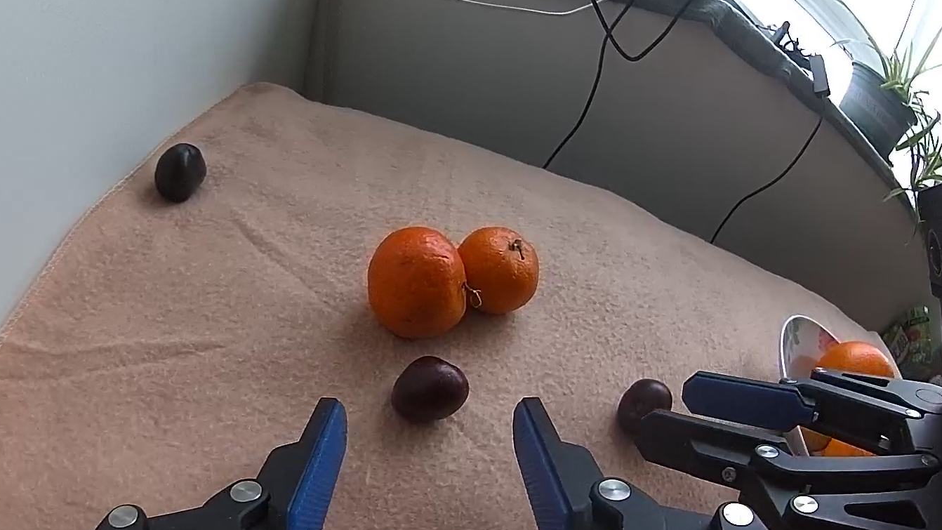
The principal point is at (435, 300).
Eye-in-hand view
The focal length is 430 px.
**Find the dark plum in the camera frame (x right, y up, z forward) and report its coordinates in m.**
0.000, -0.031, 0.133

